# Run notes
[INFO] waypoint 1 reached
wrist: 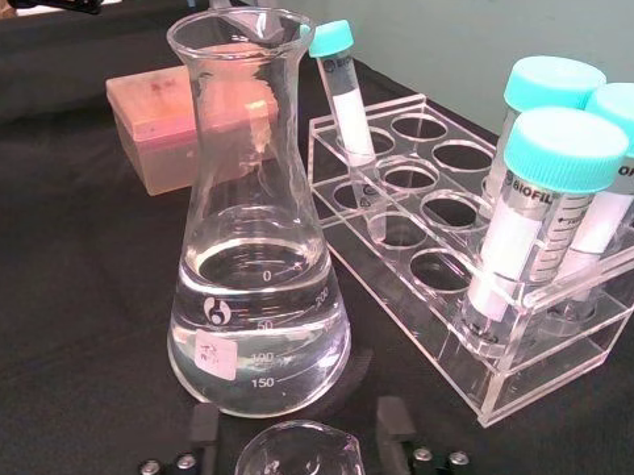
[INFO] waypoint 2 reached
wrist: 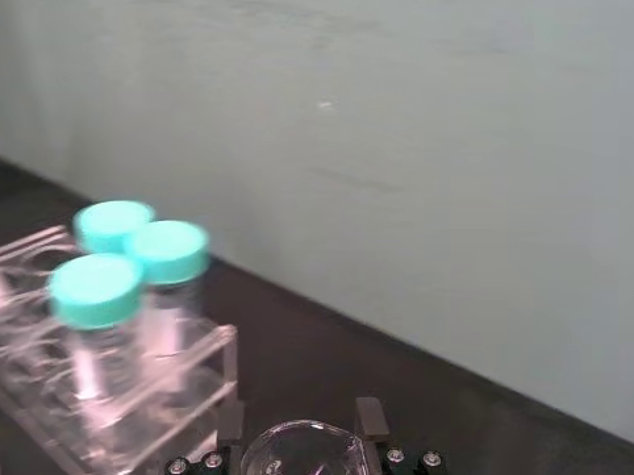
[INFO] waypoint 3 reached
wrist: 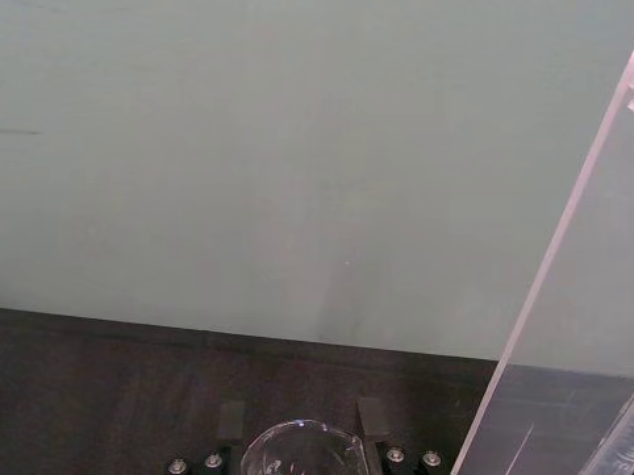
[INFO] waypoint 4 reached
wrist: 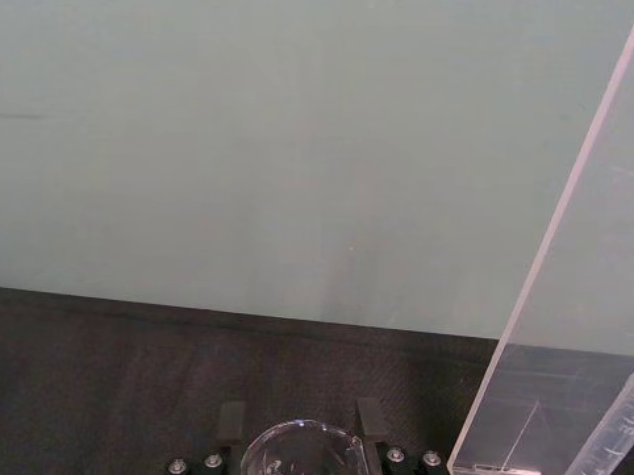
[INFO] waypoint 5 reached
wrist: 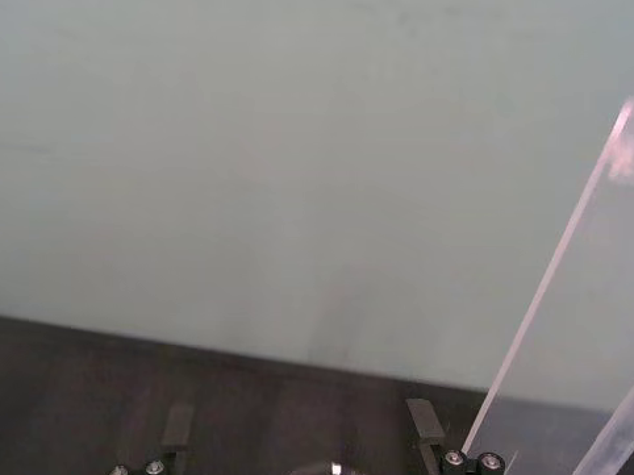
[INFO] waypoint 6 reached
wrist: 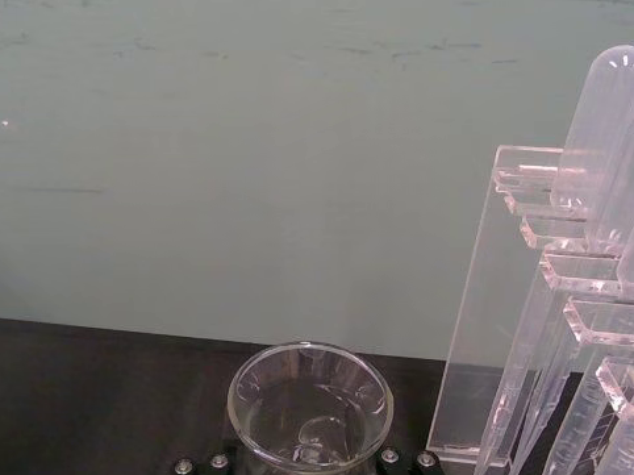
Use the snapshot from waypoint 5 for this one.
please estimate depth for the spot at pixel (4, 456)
8.8 inches

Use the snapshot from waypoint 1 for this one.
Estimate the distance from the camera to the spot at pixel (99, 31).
23.6 inches

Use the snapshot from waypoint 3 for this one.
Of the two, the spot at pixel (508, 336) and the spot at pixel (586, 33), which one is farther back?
the spot at pixel (508, 336)

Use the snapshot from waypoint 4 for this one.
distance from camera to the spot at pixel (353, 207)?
22.0 inches

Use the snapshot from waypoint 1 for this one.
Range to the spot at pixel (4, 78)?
19.3 inches

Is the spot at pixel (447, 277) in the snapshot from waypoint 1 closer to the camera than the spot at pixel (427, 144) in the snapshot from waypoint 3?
yes

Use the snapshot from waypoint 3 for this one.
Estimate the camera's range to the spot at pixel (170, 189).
21.6 inches

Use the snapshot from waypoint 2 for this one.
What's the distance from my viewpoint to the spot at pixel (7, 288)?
11.0 inches

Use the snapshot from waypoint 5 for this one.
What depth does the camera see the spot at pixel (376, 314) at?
24.9 inches

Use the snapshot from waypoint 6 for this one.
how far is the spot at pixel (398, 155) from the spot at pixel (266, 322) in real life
12.1 inches

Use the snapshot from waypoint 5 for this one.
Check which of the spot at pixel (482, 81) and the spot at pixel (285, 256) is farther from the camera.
the spot at pixel (285, 256)

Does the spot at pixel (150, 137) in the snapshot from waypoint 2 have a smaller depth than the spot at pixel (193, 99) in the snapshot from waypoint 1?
no

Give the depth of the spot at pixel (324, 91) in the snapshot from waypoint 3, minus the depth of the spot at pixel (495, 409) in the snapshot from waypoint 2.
6.1 inches

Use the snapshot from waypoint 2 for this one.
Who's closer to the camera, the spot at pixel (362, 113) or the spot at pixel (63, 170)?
the spot at pixel (362, 113)

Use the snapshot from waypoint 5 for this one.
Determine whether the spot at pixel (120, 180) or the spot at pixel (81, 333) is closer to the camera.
the spot at pixel (81, 333)

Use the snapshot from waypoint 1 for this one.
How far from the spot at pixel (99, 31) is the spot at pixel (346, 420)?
22.3 inches

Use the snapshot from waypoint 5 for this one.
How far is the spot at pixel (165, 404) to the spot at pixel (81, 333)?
2.7 inches

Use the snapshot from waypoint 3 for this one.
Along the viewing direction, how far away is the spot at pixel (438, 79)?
18.0 inches

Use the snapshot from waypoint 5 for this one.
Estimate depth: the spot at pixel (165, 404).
10.2 inches

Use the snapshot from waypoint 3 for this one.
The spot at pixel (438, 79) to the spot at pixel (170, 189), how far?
11.5 inches

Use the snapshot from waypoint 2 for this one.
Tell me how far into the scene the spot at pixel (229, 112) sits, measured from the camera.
28.3 inches

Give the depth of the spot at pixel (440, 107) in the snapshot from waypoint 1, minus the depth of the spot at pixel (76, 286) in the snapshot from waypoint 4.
-8.0 inches

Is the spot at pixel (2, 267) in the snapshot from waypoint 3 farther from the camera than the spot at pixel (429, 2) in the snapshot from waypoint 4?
yes

